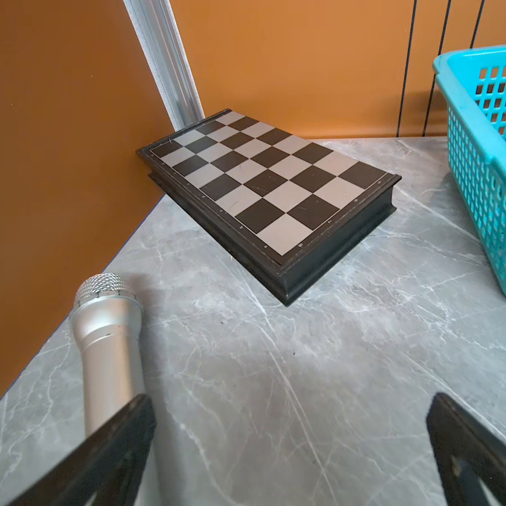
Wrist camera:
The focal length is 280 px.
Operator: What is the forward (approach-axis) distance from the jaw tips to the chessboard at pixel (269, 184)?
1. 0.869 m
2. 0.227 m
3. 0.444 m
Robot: 2.
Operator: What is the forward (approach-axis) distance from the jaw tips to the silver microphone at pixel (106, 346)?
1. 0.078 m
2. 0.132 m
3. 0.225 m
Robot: 1.
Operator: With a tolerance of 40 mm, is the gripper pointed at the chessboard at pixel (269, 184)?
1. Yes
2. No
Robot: 1.
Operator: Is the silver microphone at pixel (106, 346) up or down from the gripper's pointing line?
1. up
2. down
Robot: 2.
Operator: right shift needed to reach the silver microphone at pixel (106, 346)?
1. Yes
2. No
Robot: 2.
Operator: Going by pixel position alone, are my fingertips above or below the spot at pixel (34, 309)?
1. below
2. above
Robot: 1.
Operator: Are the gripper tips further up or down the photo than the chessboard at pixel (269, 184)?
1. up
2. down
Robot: 2.
